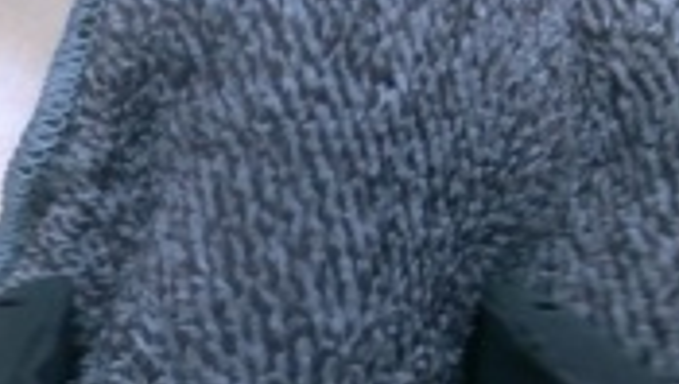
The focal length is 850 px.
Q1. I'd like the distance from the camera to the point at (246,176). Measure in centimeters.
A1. 9.1 cm

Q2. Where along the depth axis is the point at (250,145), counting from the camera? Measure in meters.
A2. 0.093 m

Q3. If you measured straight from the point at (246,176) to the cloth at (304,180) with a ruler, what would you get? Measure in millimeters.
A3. 6 mm

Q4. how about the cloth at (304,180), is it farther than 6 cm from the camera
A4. yes

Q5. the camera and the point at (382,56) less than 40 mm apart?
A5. no

